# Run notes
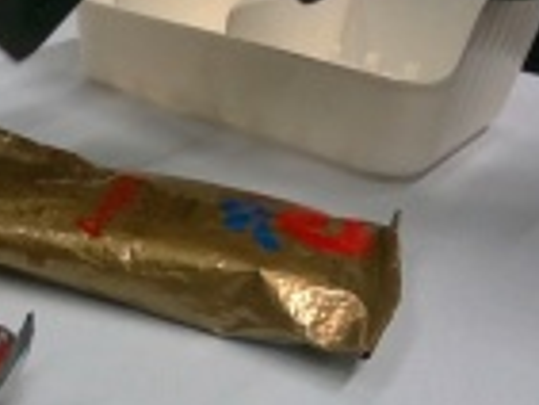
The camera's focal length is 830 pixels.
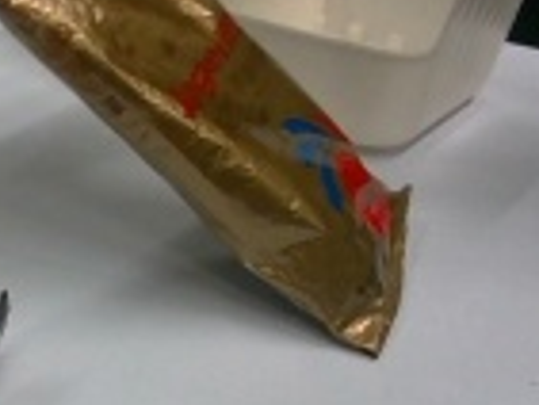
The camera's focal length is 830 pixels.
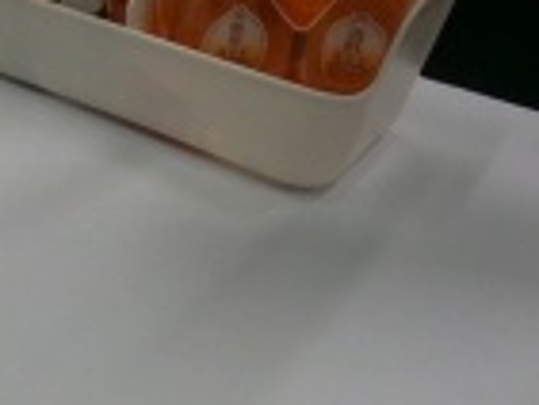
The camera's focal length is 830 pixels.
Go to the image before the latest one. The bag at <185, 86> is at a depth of 267 millimeters.
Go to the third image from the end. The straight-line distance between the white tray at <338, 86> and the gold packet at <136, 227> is 143 millimeters.
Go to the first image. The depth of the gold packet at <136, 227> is 302 millimeters.
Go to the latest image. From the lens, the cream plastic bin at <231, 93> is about 382 millimeters away.
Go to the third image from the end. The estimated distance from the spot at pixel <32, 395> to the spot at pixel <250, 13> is 263 millimeters.
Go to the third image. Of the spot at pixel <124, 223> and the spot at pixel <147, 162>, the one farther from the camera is the spot at pixel <147, 162>.
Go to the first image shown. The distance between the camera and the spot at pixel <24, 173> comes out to 331 millimeters.
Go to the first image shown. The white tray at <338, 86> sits 405 millimeters from the camera.
